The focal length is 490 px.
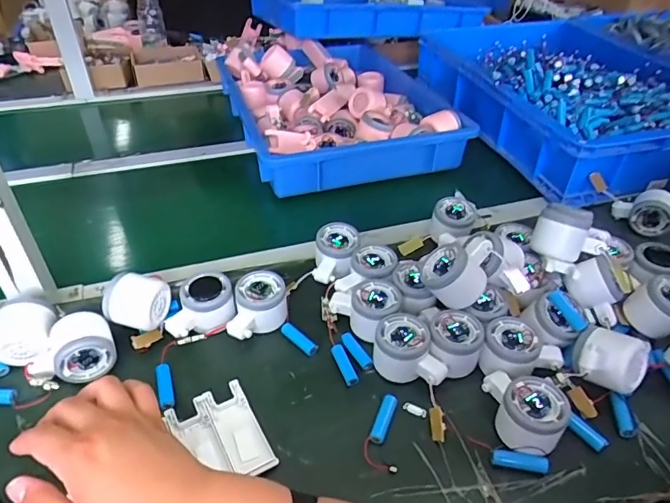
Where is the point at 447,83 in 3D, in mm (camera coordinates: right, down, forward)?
(239, -356, 1035)

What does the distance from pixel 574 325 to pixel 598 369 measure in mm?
59

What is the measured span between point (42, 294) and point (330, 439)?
370 millimetres

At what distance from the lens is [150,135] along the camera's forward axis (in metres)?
1.279

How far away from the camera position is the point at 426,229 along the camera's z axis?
0.710 m

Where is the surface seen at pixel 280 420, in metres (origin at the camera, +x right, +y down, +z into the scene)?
(-0.055, 0.170, 0.490)

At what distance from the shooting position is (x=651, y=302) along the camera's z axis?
542 millimetres

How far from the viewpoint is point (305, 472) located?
0.449 meters

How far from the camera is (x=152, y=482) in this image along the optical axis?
34.0cm

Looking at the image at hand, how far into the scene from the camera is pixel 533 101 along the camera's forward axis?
83.4cm

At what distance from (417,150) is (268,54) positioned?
0.397m

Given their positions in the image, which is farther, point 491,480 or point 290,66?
point 290,66

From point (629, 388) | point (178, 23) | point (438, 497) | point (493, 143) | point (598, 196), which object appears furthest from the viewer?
point (178, 23)

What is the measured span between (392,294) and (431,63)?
705 millimetres

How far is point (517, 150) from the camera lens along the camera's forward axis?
844 mm

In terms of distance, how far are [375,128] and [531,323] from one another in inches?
16.76

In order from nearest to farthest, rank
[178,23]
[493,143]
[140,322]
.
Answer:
[140,322] < [493,143] < [178,23]

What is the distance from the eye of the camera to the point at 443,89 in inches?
41.41

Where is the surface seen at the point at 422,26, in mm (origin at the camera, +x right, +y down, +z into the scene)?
(208, -533, 1153)

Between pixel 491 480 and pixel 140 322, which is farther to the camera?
pixel 140 322

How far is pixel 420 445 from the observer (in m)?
0.473

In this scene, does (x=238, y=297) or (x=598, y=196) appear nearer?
(x=238, y=297)

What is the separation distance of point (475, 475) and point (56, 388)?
41.9 centimetres
